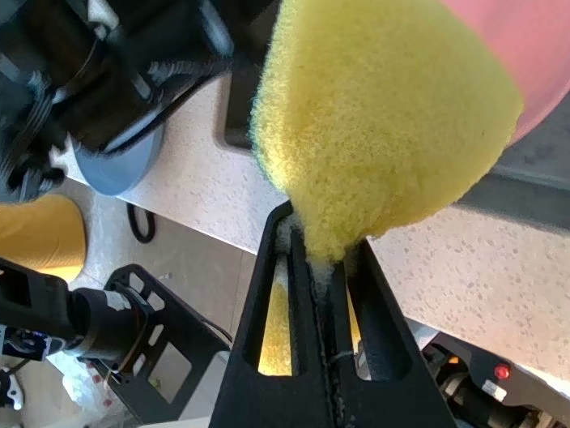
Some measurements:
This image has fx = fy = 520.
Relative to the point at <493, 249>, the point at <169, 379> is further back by 24.4 centimeters.
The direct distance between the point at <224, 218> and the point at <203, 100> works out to 13.3 centimeters.
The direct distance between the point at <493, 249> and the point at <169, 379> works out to 42.1 centimeters.
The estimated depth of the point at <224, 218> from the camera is 56.8 centimeters.
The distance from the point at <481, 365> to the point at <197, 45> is 90.9 centimeters.
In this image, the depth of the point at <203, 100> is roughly 57.9 centimeters.
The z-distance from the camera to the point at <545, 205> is 36.7 centimeters.
